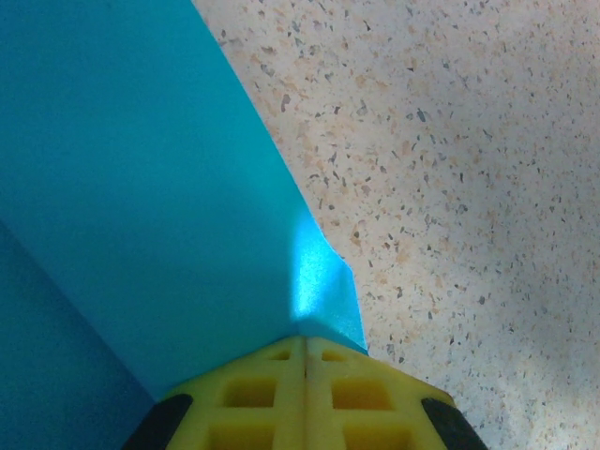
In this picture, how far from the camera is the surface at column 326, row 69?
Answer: Close to 10.5 centimetres.
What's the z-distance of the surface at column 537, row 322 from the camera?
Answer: About 16.2 centimetres from the camera.
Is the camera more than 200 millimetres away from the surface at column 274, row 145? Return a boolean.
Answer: false
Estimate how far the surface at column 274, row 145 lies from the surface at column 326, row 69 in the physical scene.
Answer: Straight line: 3.3 centimetres.
